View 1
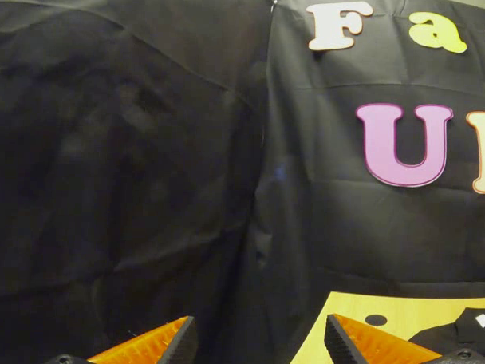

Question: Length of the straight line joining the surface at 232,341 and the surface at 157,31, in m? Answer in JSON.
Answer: {"answer_m": 0.881}

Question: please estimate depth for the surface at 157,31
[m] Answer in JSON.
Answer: {"answer_m": 0.343}

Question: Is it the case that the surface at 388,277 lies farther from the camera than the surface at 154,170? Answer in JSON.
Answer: {"answer": true}

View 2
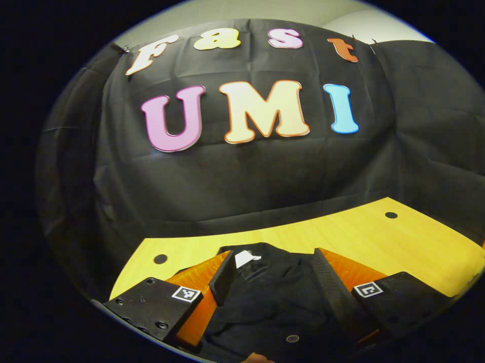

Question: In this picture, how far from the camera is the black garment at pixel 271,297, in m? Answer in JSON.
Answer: {"answer_m": 0.215}

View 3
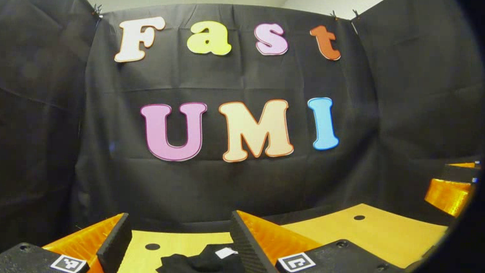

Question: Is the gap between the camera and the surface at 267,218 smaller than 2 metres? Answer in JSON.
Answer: {"answer": true}

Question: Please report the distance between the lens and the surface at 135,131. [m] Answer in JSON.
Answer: {"answer_m": 0.841}

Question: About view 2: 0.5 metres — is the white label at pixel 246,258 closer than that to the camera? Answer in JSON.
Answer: {"answer": true}

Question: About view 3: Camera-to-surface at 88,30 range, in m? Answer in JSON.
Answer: {"answer_m": 0.716}

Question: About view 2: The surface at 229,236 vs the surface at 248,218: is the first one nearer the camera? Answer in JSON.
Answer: {"answer": true}

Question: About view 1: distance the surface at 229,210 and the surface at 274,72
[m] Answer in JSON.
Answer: {"answer_m": 0.633}

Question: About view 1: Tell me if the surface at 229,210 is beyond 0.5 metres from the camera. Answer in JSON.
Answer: {"answer": true}

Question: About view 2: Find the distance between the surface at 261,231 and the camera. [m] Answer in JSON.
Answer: {"answer_m": 0.484}

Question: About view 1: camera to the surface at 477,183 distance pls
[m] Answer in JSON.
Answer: {"answer_m": 0.516}

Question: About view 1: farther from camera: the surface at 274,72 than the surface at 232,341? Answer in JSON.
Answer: {"answer": true}

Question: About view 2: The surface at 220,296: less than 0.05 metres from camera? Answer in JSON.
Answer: {"answer": false}

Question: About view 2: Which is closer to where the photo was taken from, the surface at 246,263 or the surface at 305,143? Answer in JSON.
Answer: {"answer": "surface at 246,263"}

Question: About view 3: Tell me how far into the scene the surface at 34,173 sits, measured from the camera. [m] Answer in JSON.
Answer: {"answer_m": 0.394}

